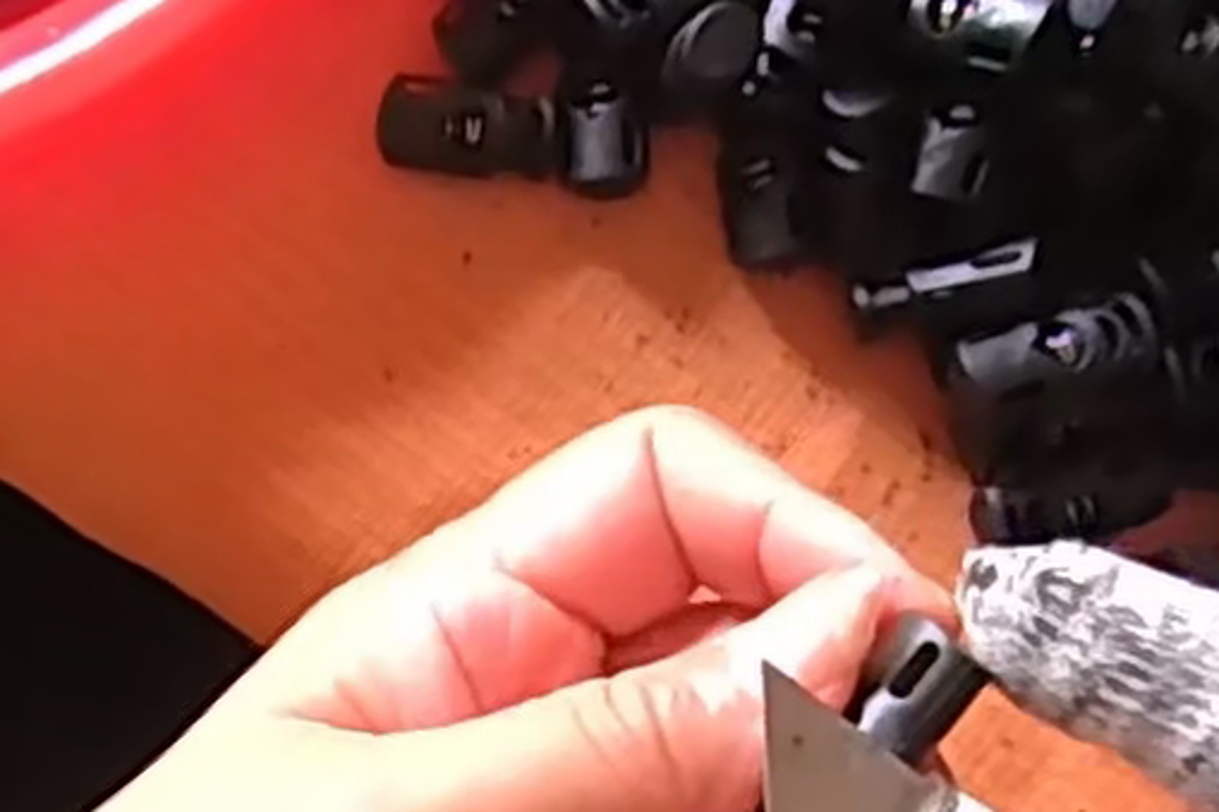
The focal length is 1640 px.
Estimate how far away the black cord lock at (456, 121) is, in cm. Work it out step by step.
Edges: (375, 119), (558, 141)
Real size ≈ 2.8 cm
Size in pixels = √((558 - 375)² + (141 - 119)²) = 184 px
Distance from the camera = focal length × real size / size in pixels = 1640 × 2.8 / 184 = 25.0 cm
